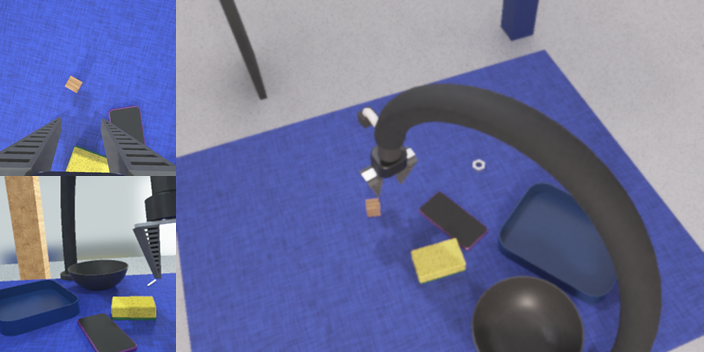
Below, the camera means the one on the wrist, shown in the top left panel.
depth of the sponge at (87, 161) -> 24.1 centimeters
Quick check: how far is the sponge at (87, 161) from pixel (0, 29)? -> 34.3 centimeters
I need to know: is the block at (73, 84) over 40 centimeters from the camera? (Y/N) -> N
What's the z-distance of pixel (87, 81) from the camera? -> 26.6 centimeters
